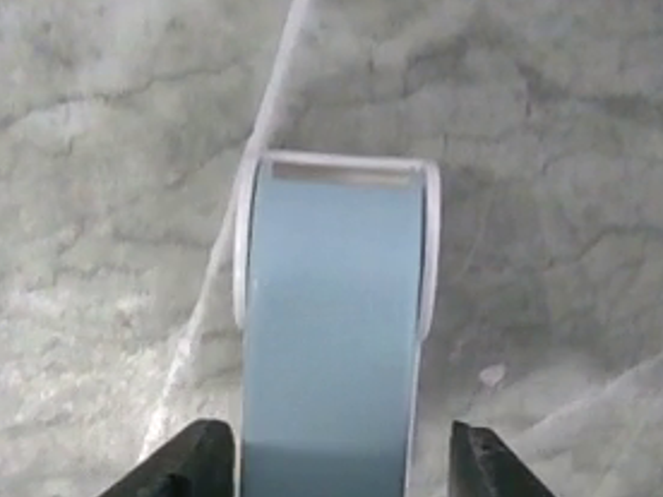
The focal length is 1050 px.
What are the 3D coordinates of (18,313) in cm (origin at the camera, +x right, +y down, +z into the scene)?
(-5.0, 1.1, 17.0)

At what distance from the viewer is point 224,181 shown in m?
0.163

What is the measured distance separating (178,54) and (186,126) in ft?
0.035

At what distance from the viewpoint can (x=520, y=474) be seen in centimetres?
11.8

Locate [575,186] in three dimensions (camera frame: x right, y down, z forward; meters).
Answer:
(0.038, -0.010, 0.161)

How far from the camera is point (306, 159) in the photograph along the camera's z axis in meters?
0.154

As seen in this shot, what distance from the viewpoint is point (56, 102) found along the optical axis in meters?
0.160

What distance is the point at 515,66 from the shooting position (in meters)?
0.156

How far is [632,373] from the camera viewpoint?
0.170 m

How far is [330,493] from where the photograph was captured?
0.137m

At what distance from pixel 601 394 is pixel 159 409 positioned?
0.074 meters

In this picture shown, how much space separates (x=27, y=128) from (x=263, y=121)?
36 millimetres

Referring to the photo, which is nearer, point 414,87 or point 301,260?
point 301,260

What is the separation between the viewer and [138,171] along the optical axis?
163 millimetres

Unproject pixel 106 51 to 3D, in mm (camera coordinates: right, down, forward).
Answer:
(-33, -29, 158)

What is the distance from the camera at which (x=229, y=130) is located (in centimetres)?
16.0

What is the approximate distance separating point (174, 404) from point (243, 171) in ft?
0.137

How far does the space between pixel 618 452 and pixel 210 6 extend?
3.87 inches

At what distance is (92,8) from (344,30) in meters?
0.037
